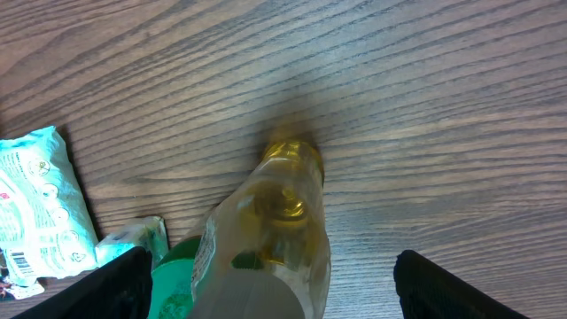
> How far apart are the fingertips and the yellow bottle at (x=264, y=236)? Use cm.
1.8 centimetres
